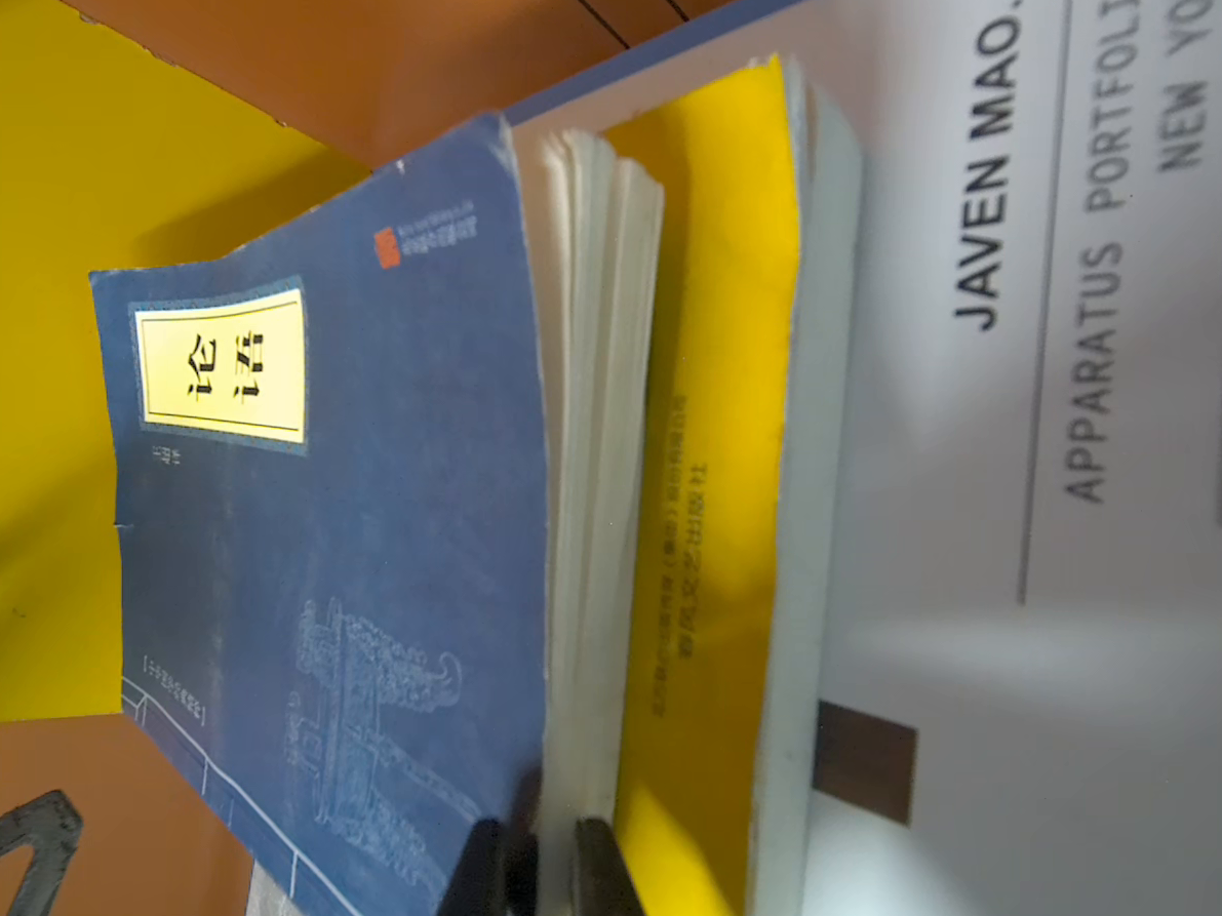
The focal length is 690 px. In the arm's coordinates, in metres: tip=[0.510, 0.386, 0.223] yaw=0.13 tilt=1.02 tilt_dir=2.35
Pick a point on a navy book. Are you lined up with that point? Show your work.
Navy book: pixel (342, 503)
Going straight down, the gripper lands at: (529, 854)
Error right in the image ≈ -0.041 m
Error up in the image ≈ 0.052 m
Image right, in the arm's axes = (cos(yaw), sin(yaw)) = (cos(0.13), sin(0.13)) = (0.992, 0.130)
Image up, in the arm's axes = (-sin(yaw), cos(yaw)) = (-0.130, 0.992)
Move = error right × image right + error up × image up = -0.041 × (0.992, 0.130) + 0.052 × (-0.130, 0.992) = (-0.047, 0.046) m
Goal = tip + move = (0.510, 0.386) + (-0.047, 0.046) = (0.463, 0.432) m
Length of the move = √((-0.047)² + 0.046²) = 0.066 m
Lined up (within 0.02 m)? 0.066 ≥ 0.02, so no
